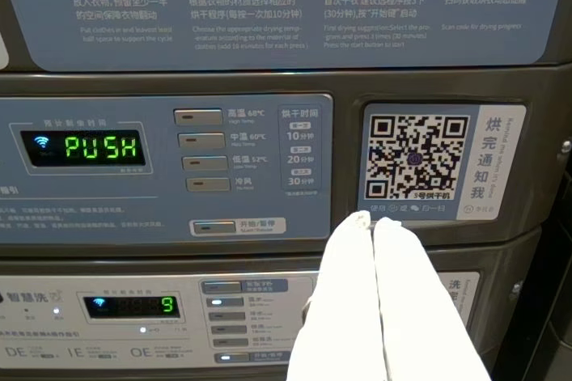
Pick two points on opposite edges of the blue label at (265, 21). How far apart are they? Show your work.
True size ≈ 28.0 cm
Edges: (19, 21), (552, 21)
Size in the image = 552 - 19 = 533 px
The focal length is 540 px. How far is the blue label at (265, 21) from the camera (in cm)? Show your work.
Depth = focal length * true size / size in the image = 540 * 28.0 / 533 = 28.4 cm
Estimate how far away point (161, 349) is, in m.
0.43
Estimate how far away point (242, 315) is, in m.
0.41
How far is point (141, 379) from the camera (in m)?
0.46
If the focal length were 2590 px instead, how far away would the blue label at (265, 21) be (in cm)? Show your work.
Depth = focal length * true size / size in the image = 2590 * 28.0 / 533 = 136.1 cm
